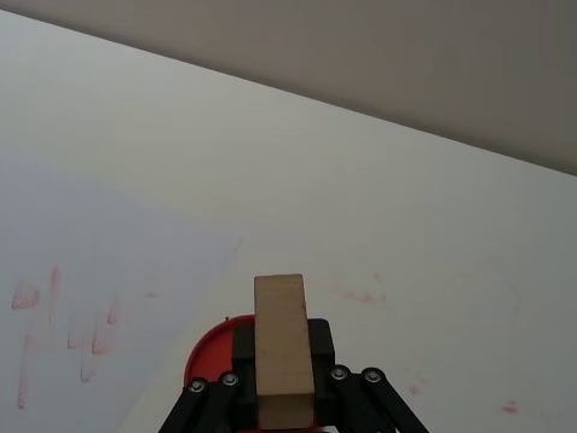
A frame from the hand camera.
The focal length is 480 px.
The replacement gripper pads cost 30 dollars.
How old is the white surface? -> Can't tell from the photo.
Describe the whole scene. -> A black gripper holds a light wooden block above a white surface, with a round red object partly hidden beneath it. Faint reddish smudges mark the surface and the bluish-white area on the left. A plain greyish area fills the top right.
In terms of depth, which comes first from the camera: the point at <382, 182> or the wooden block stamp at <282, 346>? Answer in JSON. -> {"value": "wooden block stamp at <282, 346>"}
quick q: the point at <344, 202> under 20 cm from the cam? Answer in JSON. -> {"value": false}
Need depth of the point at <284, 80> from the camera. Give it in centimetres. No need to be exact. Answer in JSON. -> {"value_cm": 41}
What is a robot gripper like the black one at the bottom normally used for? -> It is normally used for grasping, holding and moving objects.
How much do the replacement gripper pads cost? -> The replacement gripper pads cost 30 dollars.
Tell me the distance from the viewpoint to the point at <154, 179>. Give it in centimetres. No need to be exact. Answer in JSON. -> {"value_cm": 30}
